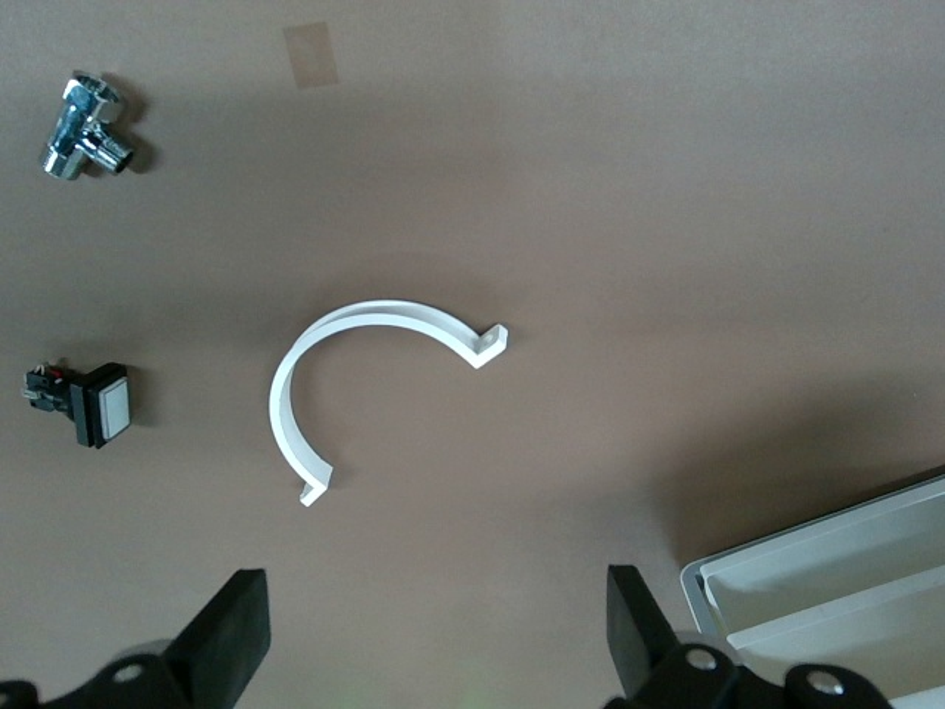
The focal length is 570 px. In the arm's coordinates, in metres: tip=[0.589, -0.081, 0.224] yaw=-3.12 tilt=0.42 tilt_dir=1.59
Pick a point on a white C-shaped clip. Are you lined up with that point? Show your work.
White C-shaped clip: at (282, 393)
Going straight down, the gripper lands at: (459, 286)
Error right in the picture ≈ -0.122 m
Error up in the picture ≈ -0.069 m
Picture right, in the arm's axes = (cos(yaw), sin(yaw)) = (cos(-3.12), sin(-3.12)) = (-1.000, -0.022)
Picture up, in the arm's axes = (-sin(yaw), cos(yaw)) = (0.022, -1.000)
Move = error right × picture right + error up × picture up = -0.122 × (-1.000, -0.022) + (-0.069) × (0.022, -1.000) = (0.120, 0.072) m
Target = tip + move = (0.589, -0.081) + (0.120, 0.072) = (0.709, -0.009) m
Length of the move = √(0.120² + 0.072²) = 0.140 m
Lined up (within 0.02 m)? 0.140 ≥ 0.02, so no
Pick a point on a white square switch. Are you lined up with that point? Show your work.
White square switch: at (89, 406)
Going straight down, the gripper lands at: (459, 286)
Error right in the picture ≈ -0.242 m
Error up in the picture ≈ -0.066 m
Picture right, in the arm's axes = (cos(yaw), sin(yaw)) = (cos(-3.12), sin(-3.12)) = (-1.000, -0.022)
Picture up, in the arm's axes = (-sin(yaw), cos(yaw)) = (0.022, -1.000)
Move = error right × picture right + error up × picture up = -0.242 × (-1.000, -0.022) + (-0.066) × (0.022, -1.000) = (0.241, 0.071) m
Target = tip + move = (0.589, -0.081) + (0.241, 0.071) = (0.830, -0.010) m
Length of the move = √(0.241² + 0.071²) = 0.251 m
Lined up (within 0.02 m)? 0.251 ≥ 0.02, so no
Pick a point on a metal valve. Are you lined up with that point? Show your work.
Metal valve: at (81, 127)
Going straight down, the gripper lands at: (459, 286)
Error right in the picture ≈ -0.198 m
Error up in the picture ≈ 0.100 m
Picture right, in the arm's axes = (cos(yaw), sin(yaw)) = (cos(-3.12), sin(-3.12)) = (-1.000, -0.022)
Picture up, in the arm's axes = (-sin(yaw), cos(yaw)) = (0.022, -1.000)
Move = error right × picture right + error up × picture up = -0.198 × (-1.000, -0.022) + 0.100 × (0.022, -1.000) = (0.200, -0.096) m
Target = tip + move = (0.589, -0.081) + (0.200, -0.096) = (0.789, -0.177) m
Length of the move = √(0.200² + (-0.096)²) = 0.222 m
Lined up (within 0.02 m)? 0.222 ≥ 0.02, so no
